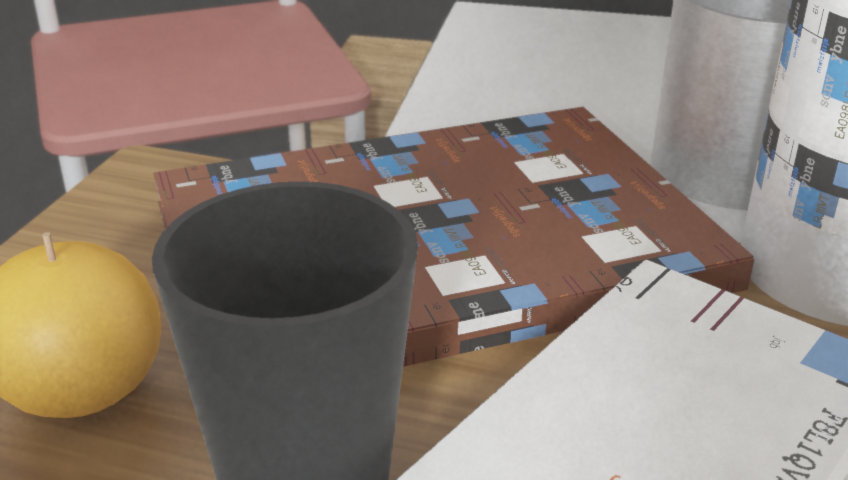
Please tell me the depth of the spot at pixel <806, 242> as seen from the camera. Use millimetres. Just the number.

402

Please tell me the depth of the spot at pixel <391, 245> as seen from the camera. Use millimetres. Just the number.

287

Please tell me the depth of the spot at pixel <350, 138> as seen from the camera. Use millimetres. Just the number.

1411

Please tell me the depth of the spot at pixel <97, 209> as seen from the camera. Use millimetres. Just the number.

484

